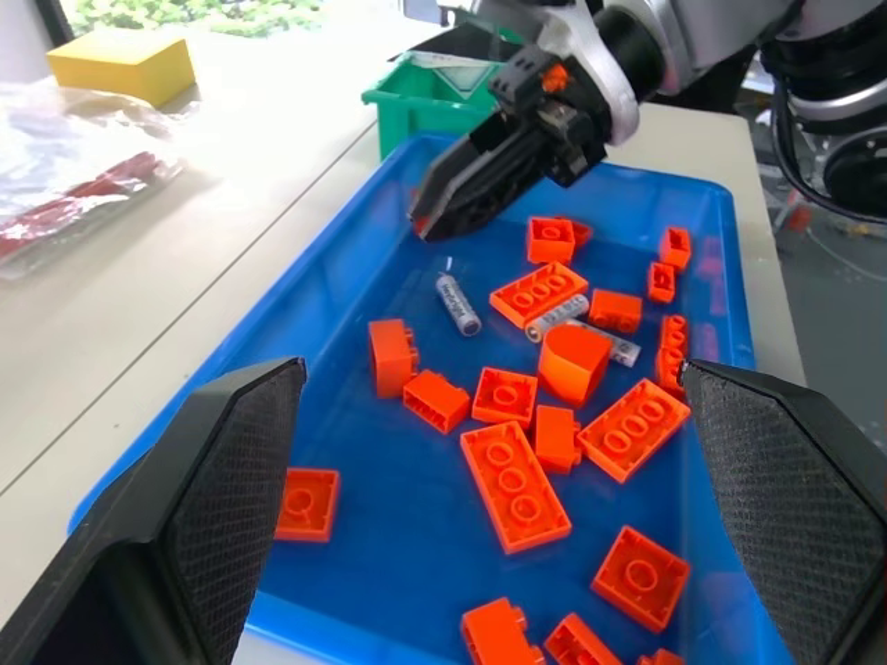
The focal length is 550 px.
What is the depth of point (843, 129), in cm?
26.9
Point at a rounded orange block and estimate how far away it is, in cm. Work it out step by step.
Pixel: (574, 356)
Endpoints: (556, 395), (587, 328)
Span in pixels = √((587 - 556)² + (395 - 328)²) = 74 px
Real span ≈ 3.9 cm
Distance = focal length · real span / span in pixels = 550 · 3.9 / 74 = 29.0 cm
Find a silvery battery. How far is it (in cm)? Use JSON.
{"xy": [453, 298], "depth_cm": 32.7}
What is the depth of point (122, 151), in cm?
43.6
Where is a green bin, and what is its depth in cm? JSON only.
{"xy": [413, 100], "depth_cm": 41.2}
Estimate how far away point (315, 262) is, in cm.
28.3
